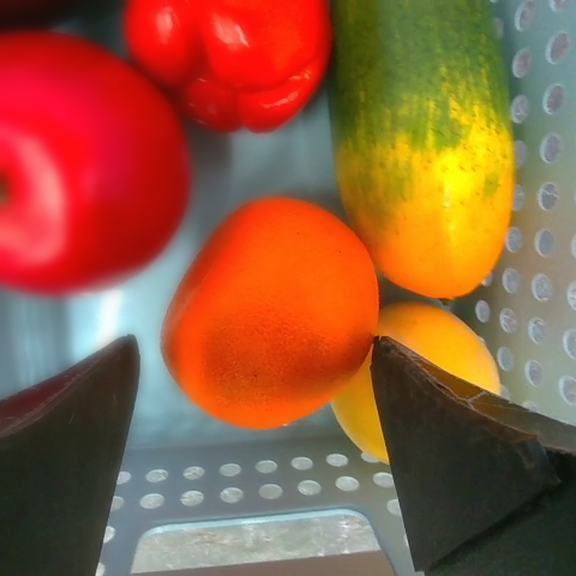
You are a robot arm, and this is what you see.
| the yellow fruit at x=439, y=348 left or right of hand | right |
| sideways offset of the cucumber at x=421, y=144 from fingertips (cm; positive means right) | 4.8 |
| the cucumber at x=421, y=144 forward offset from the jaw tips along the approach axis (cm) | 3.3 |
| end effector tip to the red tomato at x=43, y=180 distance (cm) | 7.6 |
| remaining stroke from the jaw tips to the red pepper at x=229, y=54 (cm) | 5.5 |
